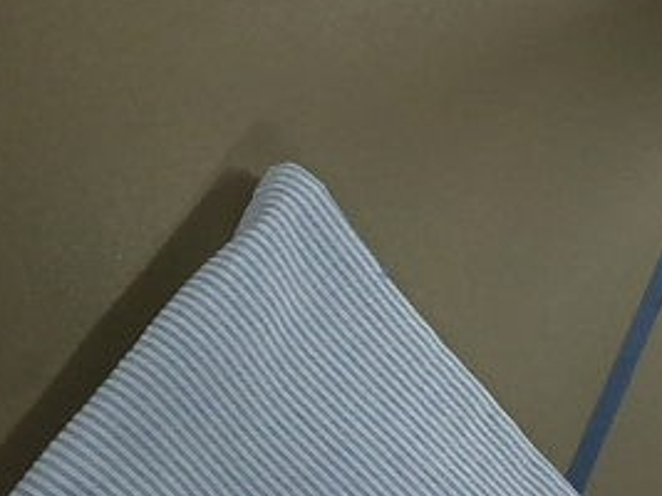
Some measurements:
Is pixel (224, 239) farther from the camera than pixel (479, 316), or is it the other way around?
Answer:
pixel (479, 316)
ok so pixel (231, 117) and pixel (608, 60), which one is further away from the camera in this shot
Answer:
pixel (608, 60)
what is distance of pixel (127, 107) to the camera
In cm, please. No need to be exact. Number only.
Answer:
28
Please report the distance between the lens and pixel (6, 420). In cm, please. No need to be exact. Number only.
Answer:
26
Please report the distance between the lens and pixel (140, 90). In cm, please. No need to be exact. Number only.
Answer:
28
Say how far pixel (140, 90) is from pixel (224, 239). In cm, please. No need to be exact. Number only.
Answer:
4
